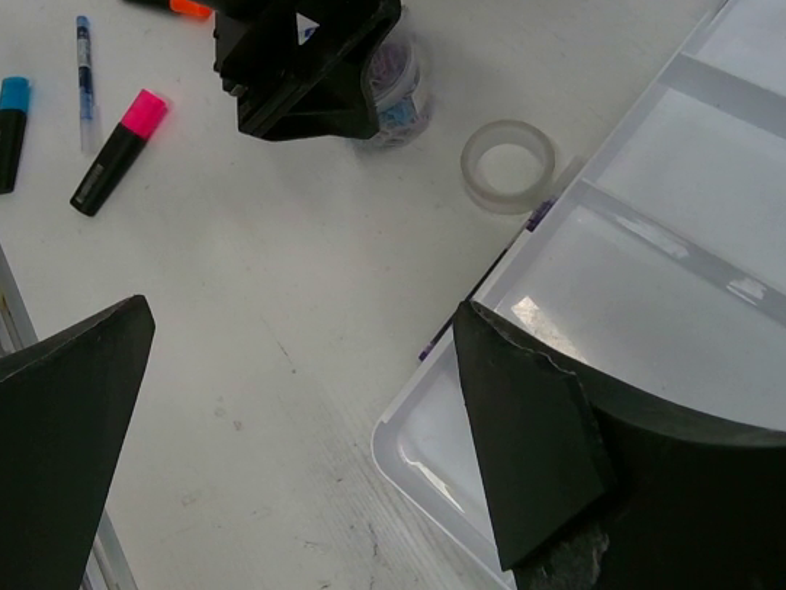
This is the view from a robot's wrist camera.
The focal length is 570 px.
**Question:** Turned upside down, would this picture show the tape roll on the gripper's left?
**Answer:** yes

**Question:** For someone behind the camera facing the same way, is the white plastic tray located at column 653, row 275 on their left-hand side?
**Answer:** no

